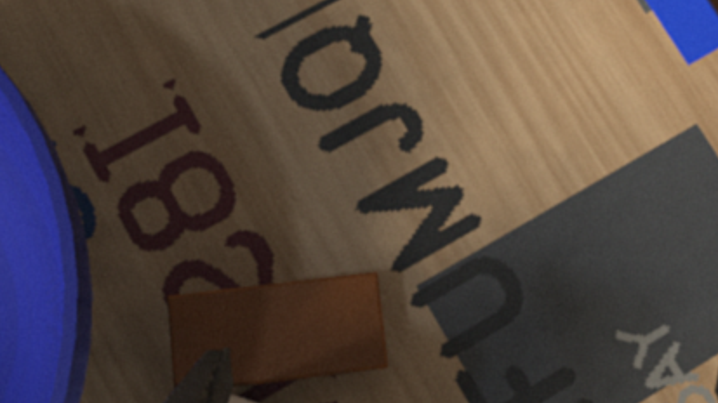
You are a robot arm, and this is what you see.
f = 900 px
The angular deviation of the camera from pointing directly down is 12°.
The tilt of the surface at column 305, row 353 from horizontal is 0°.
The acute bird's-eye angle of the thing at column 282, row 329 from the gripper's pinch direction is 8°.
